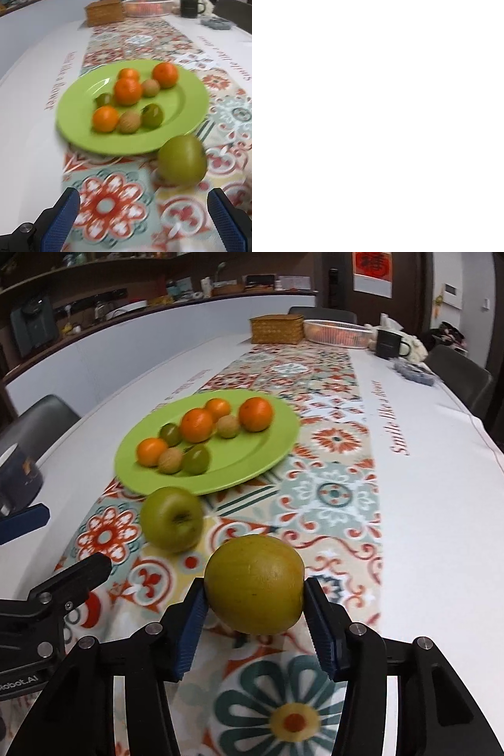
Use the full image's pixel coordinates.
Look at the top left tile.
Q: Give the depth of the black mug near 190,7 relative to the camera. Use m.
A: 0.658 m
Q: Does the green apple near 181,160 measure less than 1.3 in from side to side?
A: no
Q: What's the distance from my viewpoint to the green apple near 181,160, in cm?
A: 15.7 cm
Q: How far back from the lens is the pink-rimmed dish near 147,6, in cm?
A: 69.1 cm
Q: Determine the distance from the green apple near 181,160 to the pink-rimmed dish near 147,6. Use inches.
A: 32.3 in
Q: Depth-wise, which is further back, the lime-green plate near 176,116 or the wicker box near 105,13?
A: the wicker box
